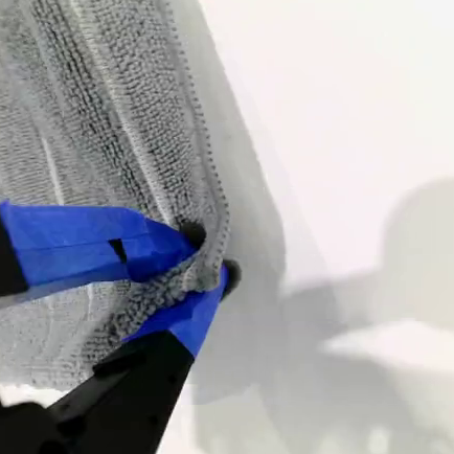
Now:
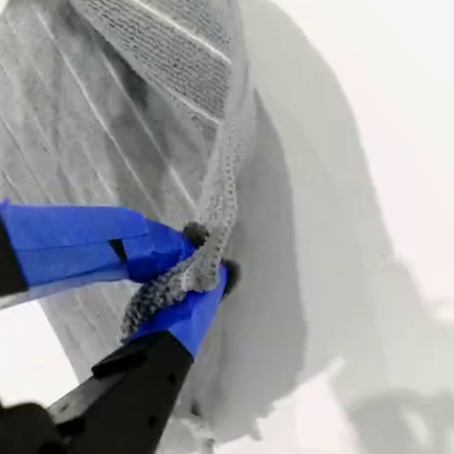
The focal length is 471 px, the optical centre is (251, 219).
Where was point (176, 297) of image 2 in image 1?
moved
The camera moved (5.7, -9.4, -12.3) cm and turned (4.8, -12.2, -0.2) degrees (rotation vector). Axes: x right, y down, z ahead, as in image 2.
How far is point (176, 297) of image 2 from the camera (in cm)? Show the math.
In image 1: it moved, so can't triangulate
Depth ≈ 11.8 cm
